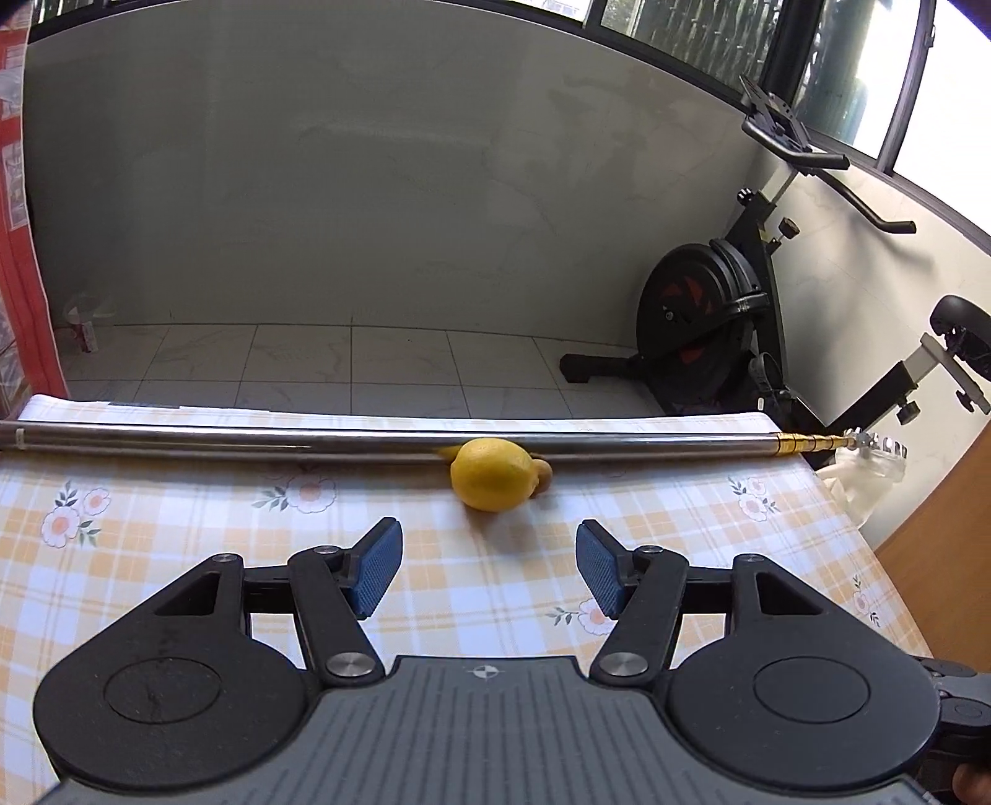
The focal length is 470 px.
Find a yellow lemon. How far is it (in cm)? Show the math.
Location: (493, 474)
Edge pixels: (457, 453), (528, 497)
Size in the image = sqrt((528 - 457)^2 + (497 - 453)^2) = 84 px
Actual size: about 6.2 cm
Depth = focal length * actual size / size in the image = 470 * 6.2 / 84 = 34.7 cm
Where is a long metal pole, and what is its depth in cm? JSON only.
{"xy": [297, 437], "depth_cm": 33.5}
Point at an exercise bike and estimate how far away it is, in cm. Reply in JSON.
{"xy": [710, 334], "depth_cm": 112.7}
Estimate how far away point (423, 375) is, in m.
1.281
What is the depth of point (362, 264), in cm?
125.4
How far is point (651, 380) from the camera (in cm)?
136.5
